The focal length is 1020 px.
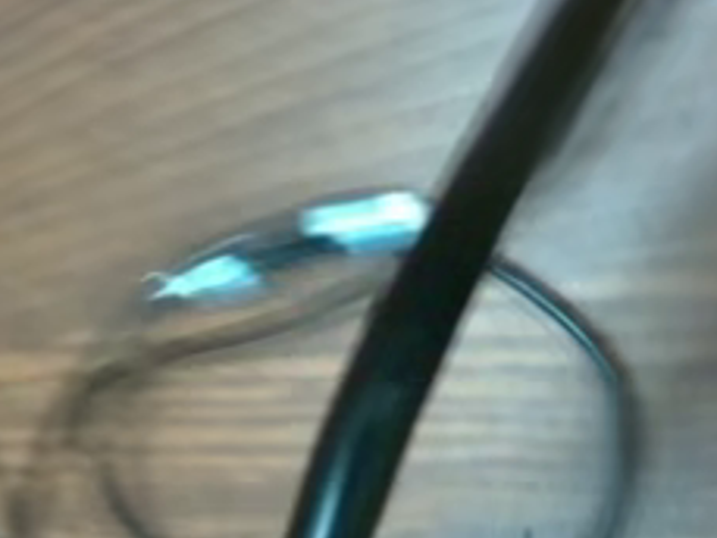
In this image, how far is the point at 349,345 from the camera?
29.6cm

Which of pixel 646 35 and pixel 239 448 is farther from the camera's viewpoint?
pixel 239 448

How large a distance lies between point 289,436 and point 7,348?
0.343 feet

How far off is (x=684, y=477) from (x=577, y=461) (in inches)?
1.08

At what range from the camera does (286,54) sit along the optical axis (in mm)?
284

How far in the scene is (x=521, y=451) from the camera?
285 mm

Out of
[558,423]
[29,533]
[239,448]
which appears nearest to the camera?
[558,423]

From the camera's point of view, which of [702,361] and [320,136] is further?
[320,136]

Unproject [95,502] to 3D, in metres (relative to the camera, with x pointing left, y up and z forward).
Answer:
(0.090, -0.080, 0.337)

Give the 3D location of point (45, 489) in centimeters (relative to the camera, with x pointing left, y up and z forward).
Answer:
(10.9, -7.7, 34.2)

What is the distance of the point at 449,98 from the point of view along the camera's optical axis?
27.2 centimetres

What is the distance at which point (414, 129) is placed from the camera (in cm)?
27.7

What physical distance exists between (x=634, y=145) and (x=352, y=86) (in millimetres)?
75

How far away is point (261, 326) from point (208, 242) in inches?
1.18

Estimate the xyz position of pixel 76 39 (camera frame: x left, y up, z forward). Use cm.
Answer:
(8.5, 6.9, 30.4)

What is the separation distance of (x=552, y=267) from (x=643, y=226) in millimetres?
25

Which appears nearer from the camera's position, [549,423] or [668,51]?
[668,51]

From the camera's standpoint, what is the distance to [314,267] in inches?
11.57

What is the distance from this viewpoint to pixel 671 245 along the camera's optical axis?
262mm

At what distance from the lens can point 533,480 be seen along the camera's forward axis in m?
0.285

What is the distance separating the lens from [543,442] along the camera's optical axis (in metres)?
0.282

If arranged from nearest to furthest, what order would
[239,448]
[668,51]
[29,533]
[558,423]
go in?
[668,51], [558,423], [239,448], [29,533]

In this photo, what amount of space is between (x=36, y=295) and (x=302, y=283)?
9.5 cm
